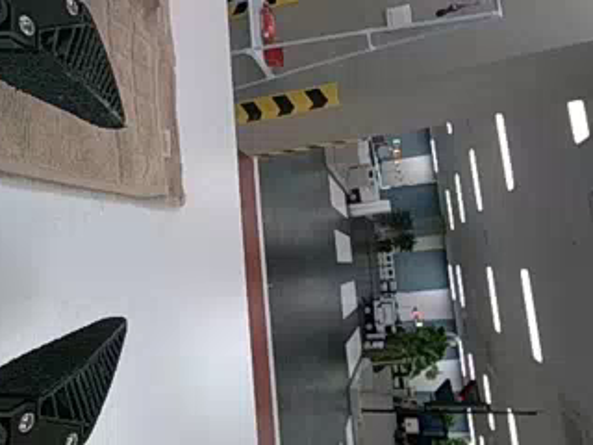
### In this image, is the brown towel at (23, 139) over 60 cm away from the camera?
Nope.

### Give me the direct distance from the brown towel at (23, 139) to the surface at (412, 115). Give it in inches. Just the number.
98.7

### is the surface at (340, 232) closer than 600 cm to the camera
Nope.

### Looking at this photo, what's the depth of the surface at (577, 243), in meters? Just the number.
3.986

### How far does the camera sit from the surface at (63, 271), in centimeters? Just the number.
28.3

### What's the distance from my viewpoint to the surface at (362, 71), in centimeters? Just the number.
210.7

